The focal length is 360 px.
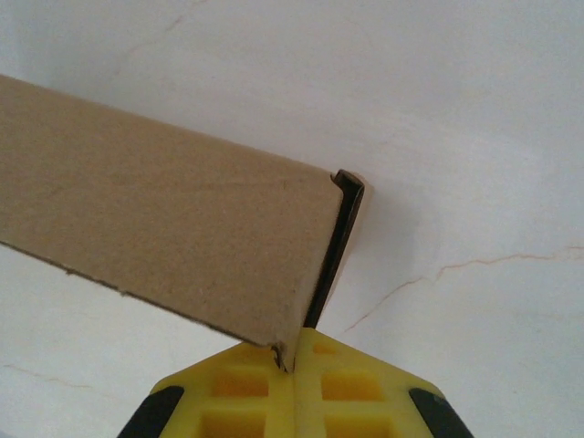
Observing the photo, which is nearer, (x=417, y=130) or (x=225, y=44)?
(x=417, y=130)

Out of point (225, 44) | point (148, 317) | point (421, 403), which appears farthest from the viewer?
point (148, 317)

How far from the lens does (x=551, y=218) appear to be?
8.63 inches

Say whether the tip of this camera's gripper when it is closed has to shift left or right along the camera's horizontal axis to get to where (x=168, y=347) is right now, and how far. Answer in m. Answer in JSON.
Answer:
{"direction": "left", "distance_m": 0.100}

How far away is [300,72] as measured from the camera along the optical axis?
9.83 inches

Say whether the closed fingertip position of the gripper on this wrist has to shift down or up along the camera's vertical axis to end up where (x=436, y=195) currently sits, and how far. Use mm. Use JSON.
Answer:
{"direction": "up", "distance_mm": 49}

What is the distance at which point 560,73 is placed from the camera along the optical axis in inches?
8.40

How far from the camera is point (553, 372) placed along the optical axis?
22.4cm

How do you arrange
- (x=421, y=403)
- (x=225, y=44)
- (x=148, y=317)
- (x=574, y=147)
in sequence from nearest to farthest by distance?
(x=421, y=403), (x=574, y=147), (x=225, y=44), (x=148, y=317)

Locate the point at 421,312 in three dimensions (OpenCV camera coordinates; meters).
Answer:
(0.088, 0.063, 0.241)

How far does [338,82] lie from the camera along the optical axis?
24.4cm

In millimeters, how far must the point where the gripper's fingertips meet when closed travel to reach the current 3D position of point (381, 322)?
170

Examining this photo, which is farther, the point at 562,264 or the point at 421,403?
the point at 562,264

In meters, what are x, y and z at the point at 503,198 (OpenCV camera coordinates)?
(0.135, -0.013, 0.225)

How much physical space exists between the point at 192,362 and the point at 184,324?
0.103 feet

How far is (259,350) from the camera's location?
0.255ft

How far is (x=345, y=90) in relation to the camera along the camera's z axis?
0.798 feet

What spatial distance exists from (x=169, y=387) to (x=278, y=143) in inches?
8.26

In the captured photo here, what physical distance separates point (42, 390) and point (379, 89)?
1.250ft

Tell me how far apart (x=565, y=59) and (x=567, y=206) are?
8.8cm

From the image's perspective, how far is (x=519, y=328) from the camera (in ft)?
0.745

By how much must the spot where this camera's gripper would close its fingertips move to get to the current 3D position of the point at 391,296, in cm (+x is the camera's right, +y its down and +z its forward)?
(6.8, 1.9, 15.0)

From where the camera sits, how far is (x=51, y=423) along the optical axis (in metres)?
0.321

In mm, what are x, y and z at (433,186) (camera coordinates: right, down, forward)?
(94, -21, 234)

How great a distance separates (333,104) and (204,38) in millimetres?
110

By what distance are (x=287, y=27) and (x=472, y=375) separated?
268 millimetres

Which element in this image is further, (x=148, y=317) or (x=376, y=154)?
(x=148, y=317)
